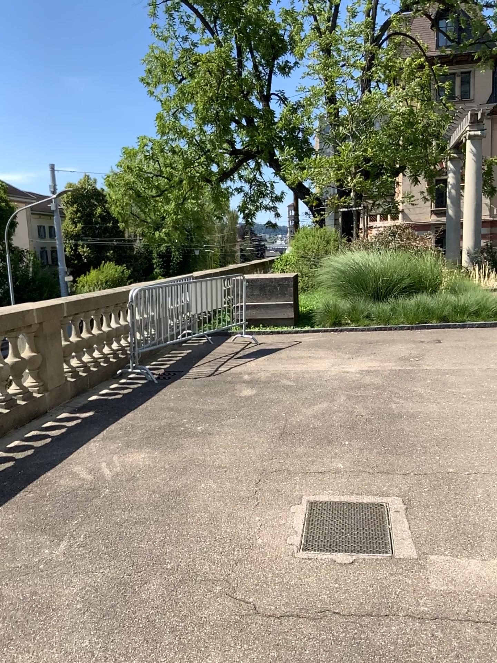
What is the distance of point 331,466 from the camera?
146 inches

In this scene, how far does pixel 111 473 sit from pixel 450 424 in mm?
2601

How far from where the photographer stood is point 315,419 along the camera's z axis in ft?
15.6

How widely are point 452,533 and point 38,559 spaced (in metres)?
2.10

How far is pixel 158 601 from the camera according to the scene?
2408 millimetres

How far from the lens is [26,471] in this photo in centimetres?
398

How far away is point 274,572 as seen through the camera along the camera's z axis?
255cm

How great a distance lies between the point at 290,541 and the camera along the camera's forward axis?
9.19ft

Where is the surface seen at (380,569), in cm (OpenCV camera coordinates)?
(61, 112, 251)

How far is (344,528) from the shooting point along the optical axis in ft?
9.47

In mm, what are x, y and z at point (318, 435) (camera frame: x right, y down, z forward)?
(561, 876, 4355)

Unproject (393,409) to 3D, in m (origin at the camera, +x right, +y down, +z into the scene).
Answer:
(1.29, 0.75, 4.86)

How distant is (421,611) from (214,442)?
2371mm

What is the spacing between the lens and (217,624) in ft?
7.29

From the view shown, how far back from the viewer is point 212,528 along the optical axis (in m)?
3.00

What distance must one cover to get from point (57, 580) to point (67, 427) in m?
2.46

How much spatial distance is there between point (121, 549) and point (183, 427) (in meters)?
1.99
